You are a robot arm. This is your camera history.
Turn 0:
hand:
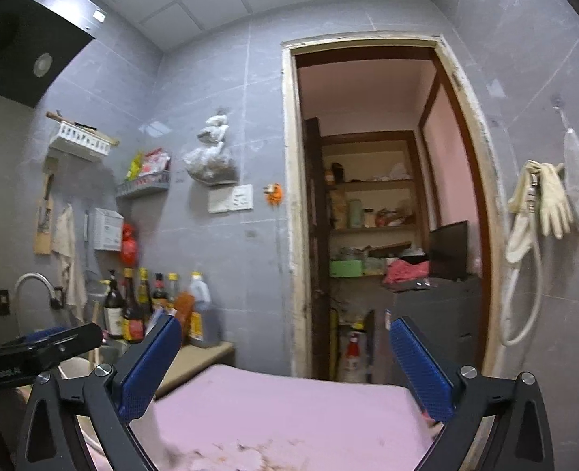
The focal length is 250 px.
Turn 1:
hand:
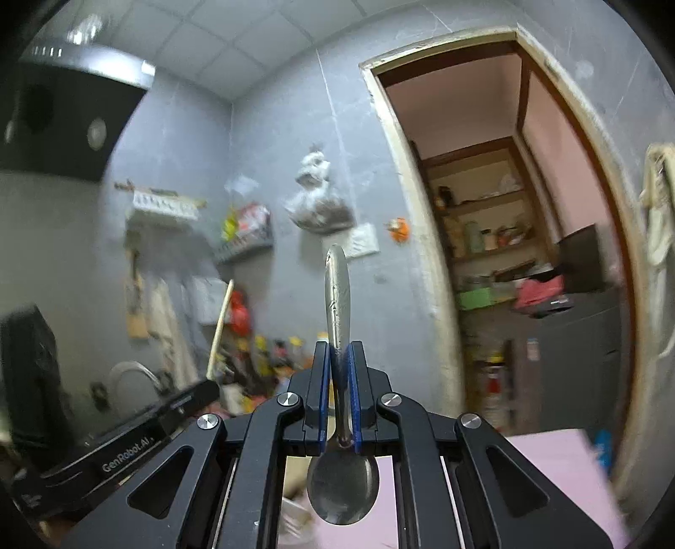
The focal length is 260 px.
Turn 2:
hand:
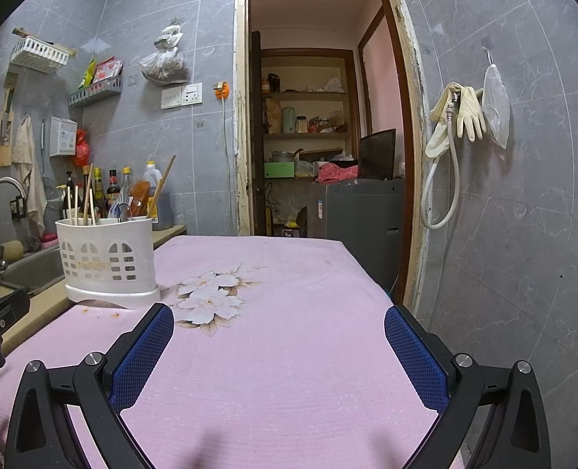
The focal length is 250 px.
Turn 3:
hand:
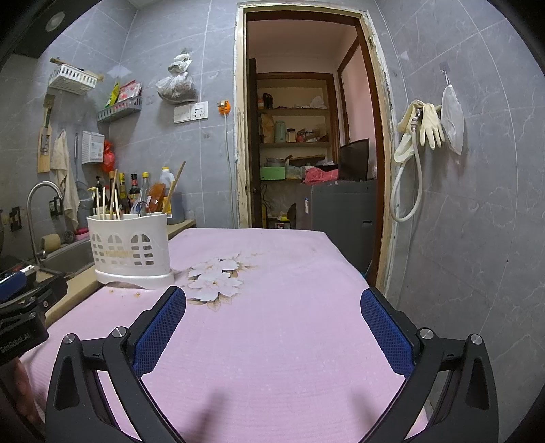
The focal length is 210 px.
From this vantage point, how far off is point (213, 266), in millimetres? Roughly 408mm from the viewpoint.
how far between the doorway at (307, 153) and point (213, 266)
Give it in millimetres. I'd say 1946mm.
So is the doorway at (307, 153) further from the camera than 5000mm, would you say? nope
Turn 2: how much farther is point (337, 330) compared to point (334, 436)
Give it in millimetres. Looks like 137mm.
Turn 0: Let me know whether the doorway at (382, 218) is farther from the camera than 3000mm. nope
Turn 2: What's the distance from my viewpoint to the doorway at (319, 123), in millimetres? Depth: 2062mm.
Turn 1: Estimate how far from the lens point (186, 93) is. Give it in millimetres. 890mm, roughly.
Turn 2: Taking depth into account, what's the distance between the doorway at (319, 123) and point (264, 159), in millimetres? I'd say 591mm.
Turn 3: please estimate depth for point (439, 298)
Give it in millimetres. Point (439, 298) sits about 631mm away.
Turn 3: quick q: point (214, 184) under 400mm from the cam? nope
